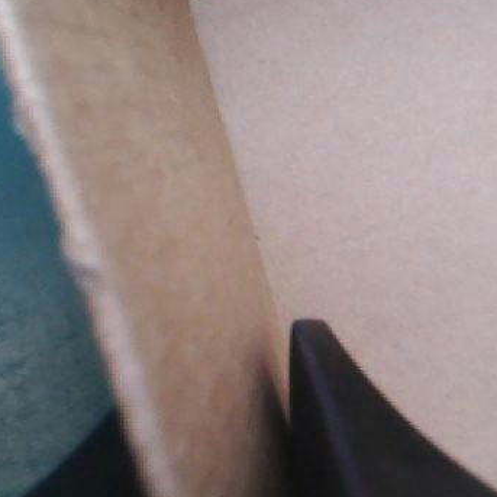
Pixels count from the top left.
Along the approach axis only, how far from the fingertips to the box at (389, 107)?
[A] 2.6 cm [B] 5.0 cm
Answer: B
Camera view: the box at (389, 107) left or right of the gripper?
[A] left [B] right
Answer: B
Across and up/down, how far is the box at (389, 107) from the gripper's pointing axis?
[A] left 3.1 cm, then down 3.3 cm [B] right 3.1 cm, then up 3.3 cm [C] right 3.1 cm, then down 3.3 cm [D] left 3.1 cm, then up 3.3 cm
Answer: B
